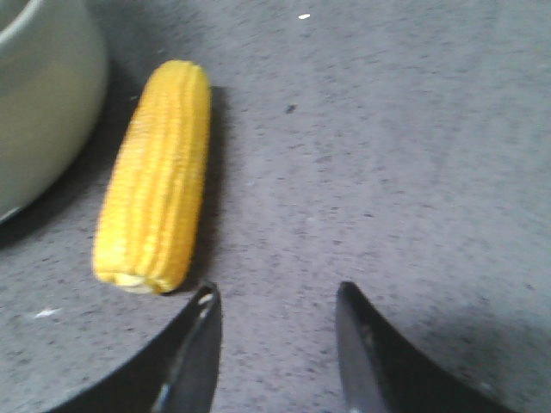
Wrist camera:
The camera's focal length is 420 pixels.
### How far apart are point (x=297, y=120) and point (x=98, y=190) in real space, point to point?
5.6 in

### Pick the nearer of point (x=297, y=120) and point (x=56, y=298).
point (x=56, y=298)

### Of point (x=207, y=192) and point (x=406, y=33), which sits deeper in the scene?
point (x=406, y=33)

